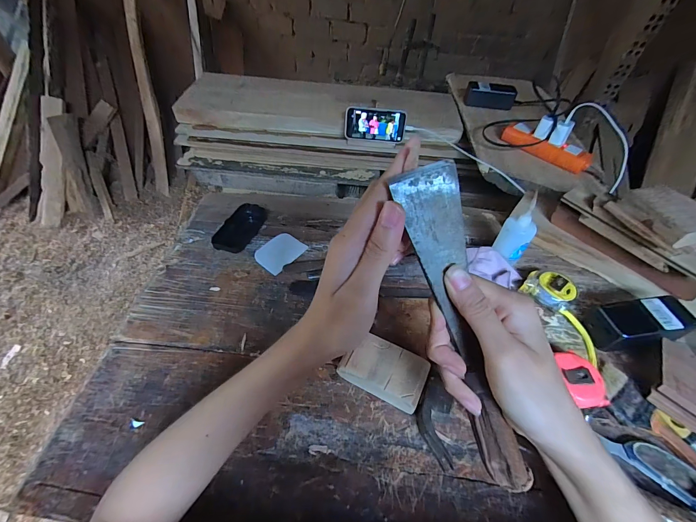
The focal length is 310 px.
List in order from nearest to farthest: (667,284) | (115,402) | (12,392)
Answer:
(115,402) < (667,284) < (12,392)

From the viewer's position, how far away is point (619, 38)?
1461 mm

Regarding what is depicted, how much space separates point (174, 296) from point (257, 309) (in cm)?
12.7

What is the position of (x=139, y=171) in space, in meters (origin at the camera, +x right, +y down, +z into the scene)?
(-1.248, -0.533, 1.873)

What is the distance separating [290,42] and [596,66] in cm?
160.9

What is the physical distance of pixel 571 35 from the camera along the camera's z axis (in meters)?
1.504

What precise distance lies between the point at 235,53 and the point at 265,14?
0.850 feet

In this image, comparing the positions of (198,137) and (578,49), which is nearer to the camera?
(198,137)

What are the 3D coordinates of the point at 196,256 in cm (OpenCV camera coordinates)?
(-25.3, -0.7, 52.3)

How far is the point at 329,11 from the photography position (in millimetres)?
1633

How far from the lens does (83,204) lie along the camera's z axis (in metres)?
1.692

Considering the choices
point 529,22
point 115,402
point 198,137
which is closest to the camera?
point 115,402

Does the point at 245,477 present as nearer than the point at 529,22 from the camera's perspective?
Yes

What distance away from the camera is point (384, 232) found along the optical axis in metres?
0.190

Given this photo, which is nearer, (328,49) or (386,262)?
(386,262)

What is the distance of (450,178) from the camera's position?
0.659 feet

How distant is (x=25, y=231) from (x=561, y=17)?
2867 millimetres

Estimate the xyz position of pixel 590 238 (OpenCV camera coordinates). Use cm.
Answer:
(41.1, -3.8, 53.3)

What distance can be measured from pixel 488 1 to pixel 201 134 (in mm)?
1566

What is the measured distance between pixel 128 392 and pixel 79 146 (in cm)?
190.0

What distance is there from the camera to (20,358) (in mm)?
1221

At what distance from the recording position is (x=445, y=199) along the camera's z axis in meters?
0.202

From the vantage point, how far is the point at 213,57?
172.8 cm
